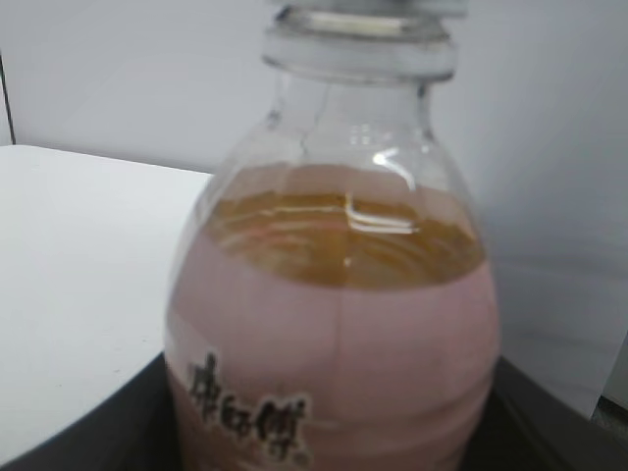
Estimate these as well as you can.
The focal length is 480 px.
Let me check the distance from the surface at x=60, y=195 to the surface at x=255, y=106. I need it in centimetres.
22.9
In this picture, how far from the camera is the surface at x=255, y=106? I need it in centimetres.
55.6
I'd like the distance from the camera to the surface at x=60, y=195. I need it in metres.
0.510
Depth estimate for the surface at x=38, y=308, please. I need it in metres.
0.325
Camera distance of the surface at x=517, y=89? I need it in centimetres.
46.0
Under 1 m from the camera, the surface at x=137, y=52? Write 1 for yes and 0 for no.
1
